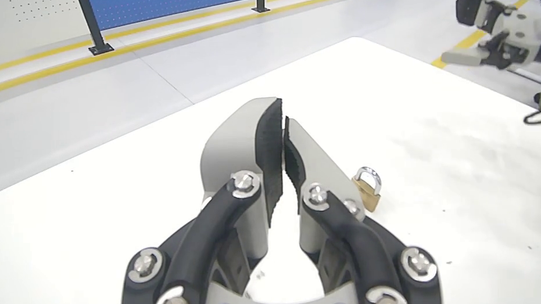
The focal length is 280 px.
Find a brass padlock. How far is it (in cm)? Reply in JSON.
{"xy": [369, 192], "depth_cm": 36.7}
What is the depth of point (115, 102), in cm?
148.6
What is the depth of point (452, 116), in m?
0.563
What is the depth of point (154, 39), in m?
1.996
